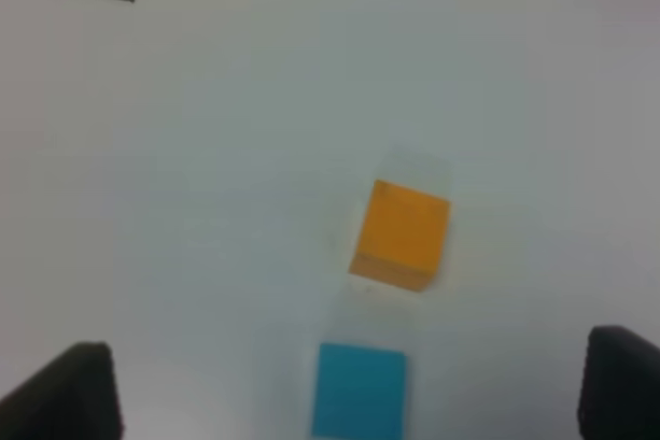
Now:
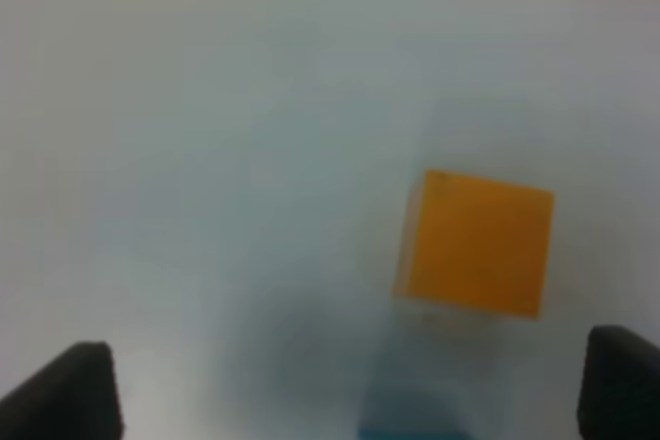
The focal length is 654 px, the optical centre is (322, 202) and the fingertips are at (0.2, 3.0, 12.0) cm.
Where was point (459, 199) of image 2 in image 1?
[393, 198]
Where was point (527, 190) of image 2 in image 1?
[434, 198]
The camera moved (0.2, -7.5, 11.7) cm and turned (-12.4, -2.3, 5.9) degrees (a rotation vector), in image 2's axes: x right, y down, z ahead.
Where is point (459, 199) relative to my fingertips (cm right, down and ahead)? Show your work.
Match in image 1: (393, 198)
Lens distortion: small
Corrected for the turn = (393, 198) rotated by (12.4, 2.3, -5.9) degrees = (414, 45)
Parallax in y = 45 - 199 = -154 px
Pixels from centre = 45 - 202 = -157 px
Depth = (focal length * move down - pixels from centre * move ahead) / parallax = (654 * (-7.5) - (-157) * 11.7) / (-154) = (-4905 - (-1836.9)) / (-154) = -3068.1 / (-154) = 19.9 cm
Right of the camera = (x - centre x) * depth / focal length = (459 - 322) * 19.9 / 654 = 4.2 cm
Down from the camera = (y - centre y) * depth / focal length = (199 - 202) * 19.9 / 654 = -0.1 cm
From the fingertips = (right, down, depth) - fingertips = (4.2, -0.1, 19.9) - (0.2, 3.0, 12.0) = (4.0, -3.1, 7.9) cm
Between the fingers? no
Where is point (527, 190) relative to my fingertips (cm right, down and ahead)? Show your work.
Match in image 1: (434, 198)
Lens distortion: small
Corrected for the turn = (434, 198) rotated by (12.4, 2.3, -5.9) degrees = (456, 40)
Parallax in y = 40 - 190 = -150 px
Pixels from centre = 40 - 202 = -162 px
Depth = (focal length * move down - pixels from centre * move ahead) / parallax = (654 * (-7.5) - (-162) * 11.7) / (-150) = (-4905 - (-1895.4)) / (-150) = -3009.6 / (-150) = 20.1 cm
Right of the camera = (x - centre x) * depth / focal length = (527 - 322) * 20.1 / 654 = 6.3 cm
Down from the camera = (y - centre y) * depth / focal length = (190 - 202) * 20.1 / 654 = -0.4 cm
From the fingertips = (right, down, depth) - fingertips = (6.3, -0.4, 20.1) - (0.2, 3.0, 12.0) = (6.1, -3.4, 8.1) cm
Between the fingers? no
